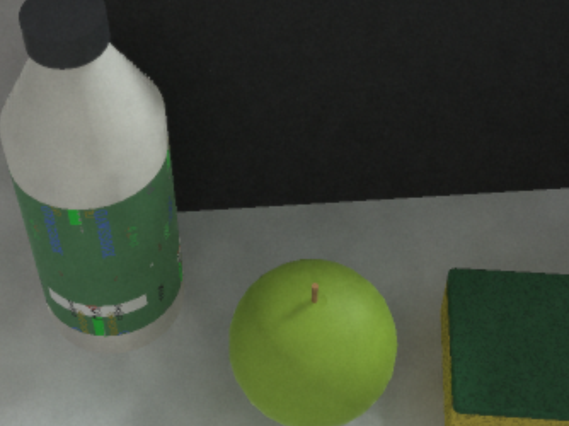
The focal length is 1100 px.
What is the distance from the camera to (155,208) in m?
0.434

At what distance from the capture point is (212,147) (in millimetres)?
506

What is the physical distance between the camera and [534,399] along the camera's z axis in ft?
1.462

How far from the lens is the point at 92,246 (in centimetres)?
43.0

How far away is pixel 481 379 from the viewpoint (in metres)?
0.451

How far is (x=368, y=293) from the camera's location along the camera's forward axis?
1.465 ft

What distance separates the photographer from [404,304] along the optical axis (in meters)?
0.511

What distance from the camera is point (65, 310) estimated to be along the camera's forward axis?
47.4cm
